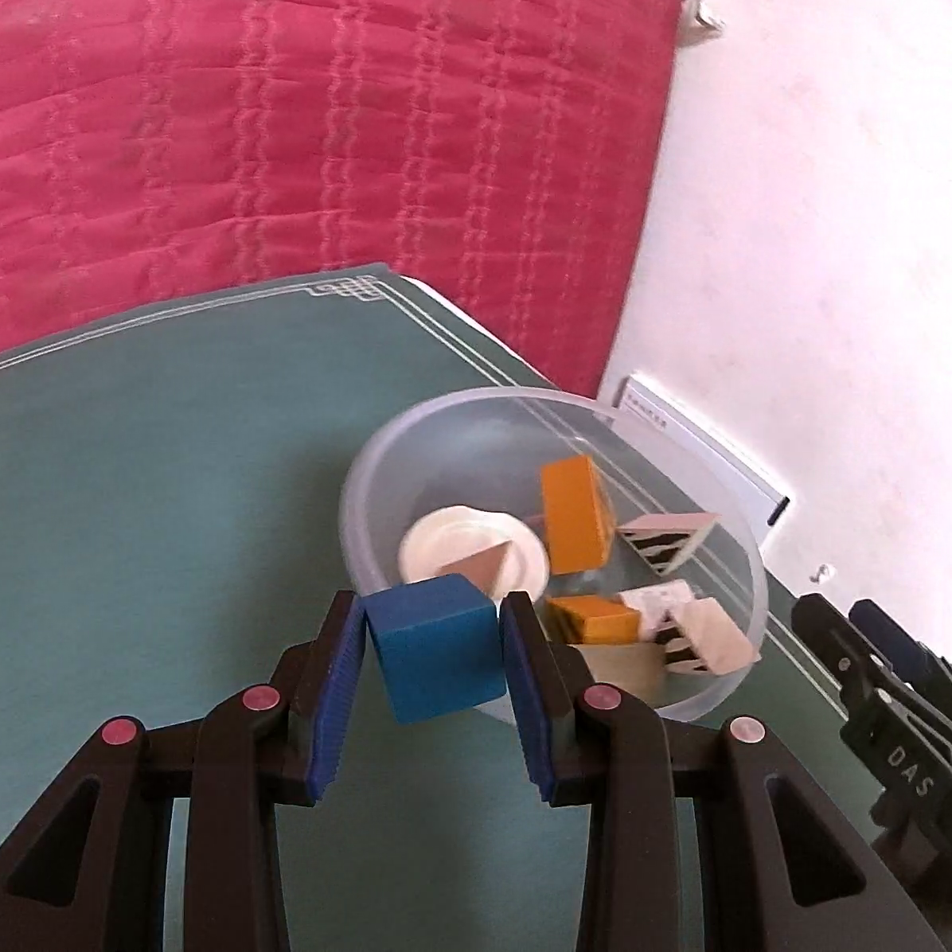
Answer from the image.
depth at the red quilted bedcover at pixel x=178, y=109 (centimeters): 33
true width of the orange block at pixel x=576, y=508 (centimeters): 4
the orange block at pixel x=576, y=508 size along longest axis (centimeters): 6
